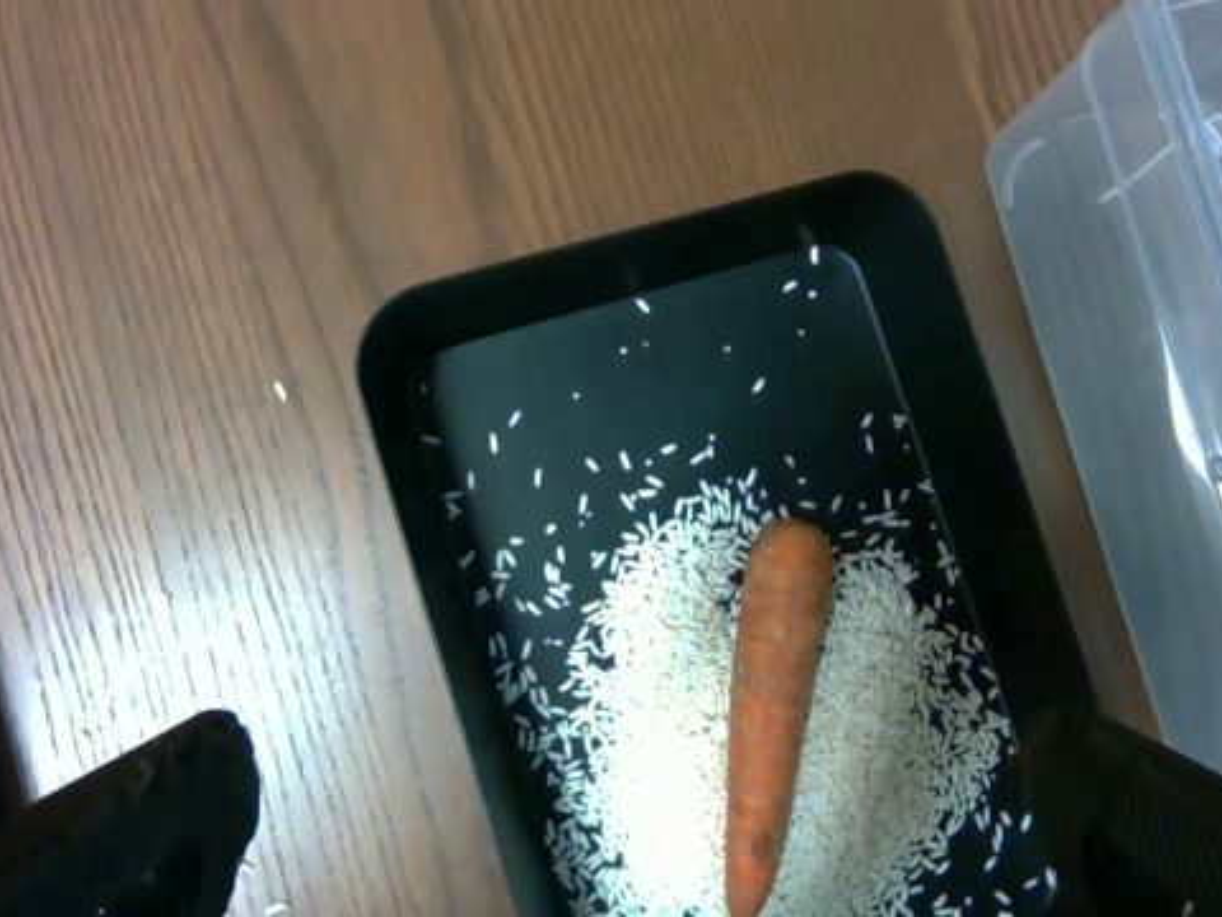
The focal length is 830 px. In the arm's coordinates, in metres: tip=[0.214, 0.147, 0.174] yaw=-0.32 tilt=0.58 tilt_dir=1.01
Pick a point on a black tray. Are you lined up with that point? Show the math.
Black tray: at (523, 332)
Going straight down, the gripper lands at: (545, 621)
Error right in the picture ~ -0.010 m
Error up in the picture ~ 0.097 m
Picture right, in the arm's axes = (cos(yaw), sin(yaw)) = (cos(-0.32), sin(-0.32)) = (0.949, -0.315)
Picture up, in the arm's axes = (-sin(yaw), cos(yaw)) = (0.315, 0.949)
Move = error right * picture right + error up * picture up = -0.010 * (0.949, -0.315) + 0.097 * (0.315, 0.949) = (0.021, 0.095) m
Goal = tip + move = (0.214, 0.147) + (0.021, 0.095) = (0.235, 0.242) m
Length of the move = sqrt(0.021**2 + 0.095**2) = 0.097 m
Lined up (within 0.02 m)? 0.097 >= 0.02, so no
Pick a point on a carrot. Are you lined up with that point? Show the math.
Carrot: at (790, 576)
Going straight down, the gripper lands at: (545, 621)
Error right in the picture ~ 0.074 m
Error up in the picture ~ 0.016 m
Picture right, in the arm's axes = (cos(yaw), sin(yaw)) = (cos(-0.32), sin(-0.32)) = (0.949, -0.315)
Picture up, in the arm's axes = (-sin(yaw), cos(yaw)) = (0.315, 0.949)
Move = error right * picture right + error up * picture up = 0.074 * (0.949, -0.315) + 0.016 * (0.315, 0.949) = (0.075, -0.008) m
Goal = tip + move = (0.214, 0.147) + (0.075, -0.008) = (0.289, 0.139) m
Length of the move = sqrt(0.075**2 + (-0.008)**2) = 0.075 m
Lined up (within 0.02 m)? 0.075 >= 0.02, so no
